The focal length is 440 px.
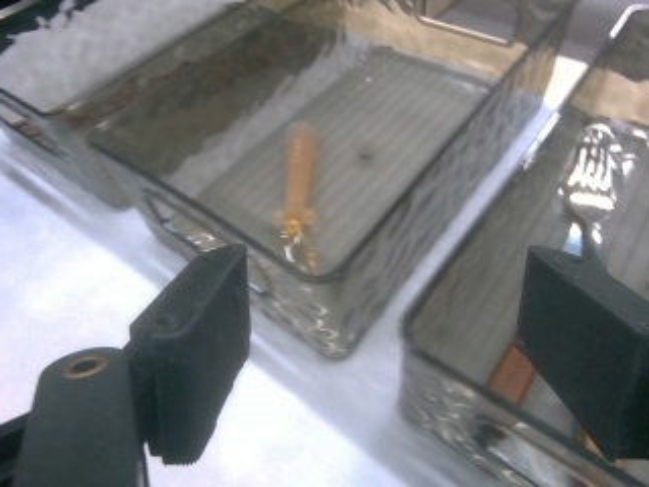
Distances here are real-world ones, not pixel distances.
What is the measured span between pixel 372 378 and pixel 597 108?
25.1 centimetres

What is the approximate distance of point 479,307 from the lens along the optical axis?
0.225 meters

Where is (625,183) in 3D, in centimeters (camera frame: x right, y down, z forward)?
(18.9, -3.8, 26.7)

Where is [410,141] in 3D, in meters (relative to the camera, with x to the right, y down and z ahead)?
(0.061, -0.072, 0.308)

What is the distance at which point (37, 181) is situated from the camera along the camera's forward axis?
32.4 centimetres

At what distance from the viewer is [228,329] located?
0.084 meters

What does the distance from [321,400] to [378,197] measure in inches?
5.12

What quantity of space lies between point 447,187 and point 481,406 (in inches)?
4.53

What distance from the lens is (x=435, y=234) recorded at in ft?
0.793

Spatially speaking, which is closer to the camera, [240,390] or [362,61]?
[240,390]

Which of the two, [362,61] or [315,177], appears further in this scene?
[362,61]

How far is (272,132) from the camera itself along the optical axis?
12.90 inches

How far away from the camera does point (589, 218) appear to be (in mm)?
253

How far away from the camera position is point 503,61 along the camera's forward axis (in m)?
0.324

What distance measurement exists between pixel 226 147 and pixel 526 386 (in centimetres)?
22.8

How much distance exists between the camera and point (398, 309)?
0.231m

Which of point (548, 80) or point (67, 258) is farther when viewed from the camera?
point (548, 80)

